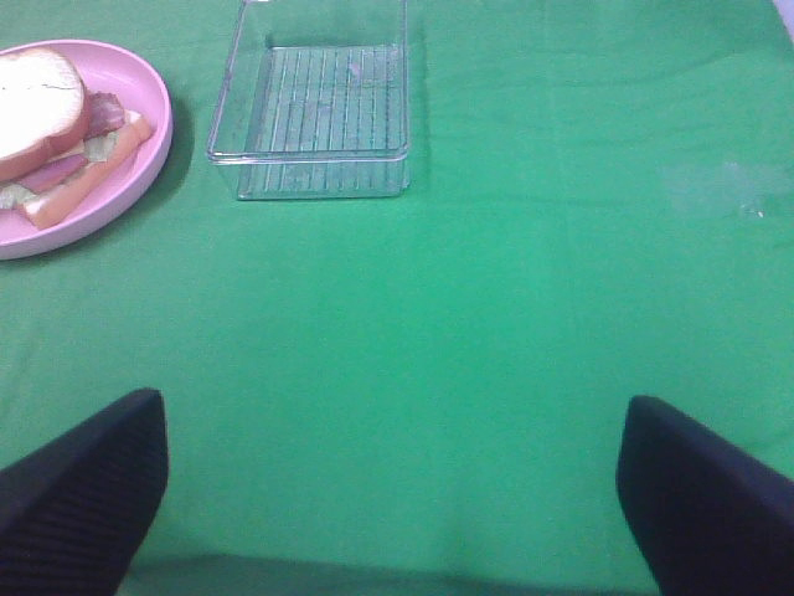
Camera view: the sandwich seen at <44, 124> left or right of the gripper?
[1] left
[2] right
1
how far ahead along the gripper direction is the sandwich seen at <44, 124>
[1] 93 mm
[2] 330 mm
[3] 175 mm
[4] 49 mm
2
